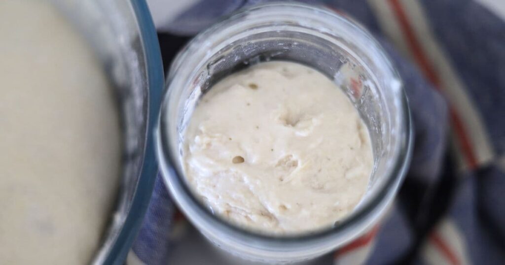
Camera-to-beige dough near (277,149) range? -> 32.7 centimetres
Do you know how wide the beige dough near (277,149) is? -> 7.8 centimetres
